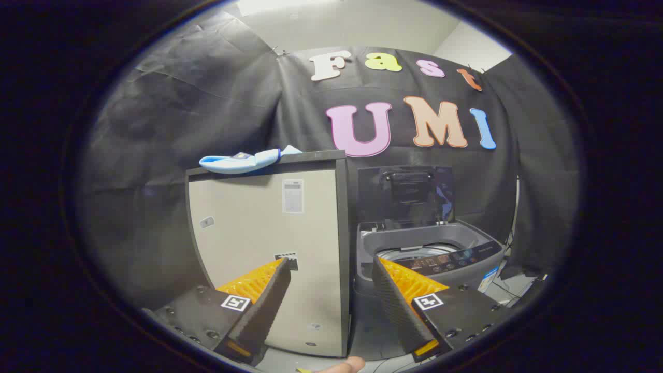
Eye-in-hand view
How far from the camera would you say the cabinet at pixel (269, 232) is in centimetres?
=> Depth: 26.7 centimetres.
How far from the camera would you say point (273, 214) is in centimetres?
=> Depth: 26.4 centimetres.
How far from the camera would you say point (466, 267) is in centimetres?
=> Depth: 21.4 centimetres.
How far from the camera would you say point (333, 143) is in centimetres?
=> Depth: 74.2 centimetres.
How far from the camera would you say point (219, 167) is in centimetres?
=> Depth: 23.7 centimetres.
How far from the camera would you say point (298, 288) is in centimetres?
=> Depth: 27.9 centimetres.
